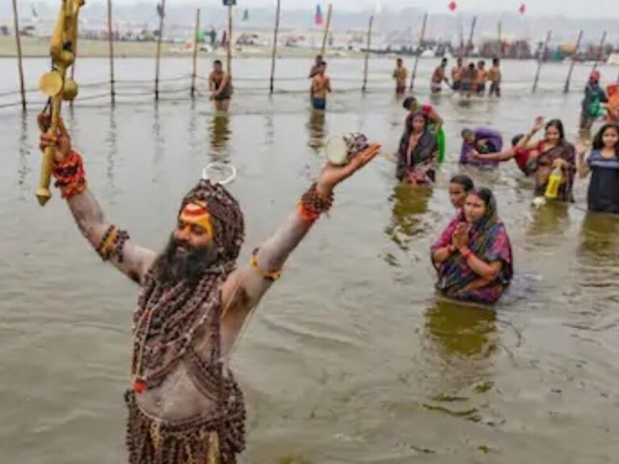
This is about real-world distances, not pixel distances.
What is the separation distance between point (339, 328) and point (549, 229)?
4298 mm

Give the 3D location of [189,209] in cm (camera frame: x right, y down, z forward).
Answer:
(-40, -7, 276)

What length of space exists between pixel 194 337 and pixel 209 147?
1240cm

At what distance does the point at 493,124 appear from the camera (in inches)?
859

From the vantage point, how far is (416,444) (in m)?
4.62

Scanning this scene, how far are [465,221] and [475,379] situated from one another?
56.3 inches

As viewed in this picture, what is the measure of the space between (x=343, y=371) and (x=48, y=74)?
3.34 m

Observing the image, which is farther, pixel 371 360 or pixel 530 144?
pixel 530 144

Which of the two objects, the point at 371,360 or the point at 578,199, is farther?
the point at 578,199

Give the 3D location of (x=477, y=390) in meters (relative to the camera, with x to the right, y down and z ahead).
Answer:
(1.05, 0.99, 5.29)

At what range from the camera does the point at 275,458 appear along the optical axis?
4395 mm

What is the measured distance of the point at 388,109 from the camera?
24163 mm

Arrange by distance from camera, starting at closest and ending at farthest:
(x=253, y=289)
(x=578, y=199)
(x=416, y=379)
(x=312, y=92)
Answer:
(x=253, y=289) < (x=416, y=379) < (x=578, y=199) < (x=312, y=92)

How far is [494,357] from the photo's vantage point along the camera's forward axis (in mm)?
5807

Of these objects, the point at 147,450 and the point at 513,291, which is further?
the point at 513,291

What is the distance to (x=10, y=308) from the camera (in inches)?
249

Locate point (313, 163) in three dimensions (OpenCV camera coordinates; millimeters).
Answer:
(58, -1127, 13822)

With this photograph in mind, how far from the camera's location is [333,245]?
8607mm

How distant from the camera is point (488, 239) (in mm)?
6343

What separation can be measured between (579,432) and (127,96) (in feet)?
70.7

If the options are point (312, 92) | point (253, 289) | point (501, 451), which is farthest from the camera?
point (312, 92)

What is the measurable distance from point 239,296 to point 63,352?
10.6ft

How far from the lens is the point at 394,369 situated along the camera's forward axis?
219 inches
